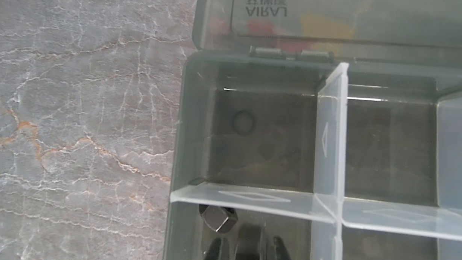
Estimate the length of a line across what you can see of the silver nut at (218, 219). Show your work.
Physical span: about 2.0 cm
Edges: (202, 218), (237, 221)
Span in the image = sqrt((237 - 202)^2 + (221 - 218)^2) = 35 px
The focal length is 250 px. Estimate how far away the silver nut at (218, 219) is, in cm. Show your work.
Depth = focal length * physical span / span in the image = 250 * 2.0 / 35 = 14.3 cm
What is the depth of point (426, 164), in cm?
15.4
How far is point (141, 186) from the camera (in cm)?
17.0
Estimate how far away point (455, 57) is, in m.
0.163
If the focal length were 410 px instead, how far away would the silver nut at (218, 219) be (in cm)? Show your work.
Depth = focal length * physical span / span in the image = 410 * 2.0 / 35 = 23.4 cm
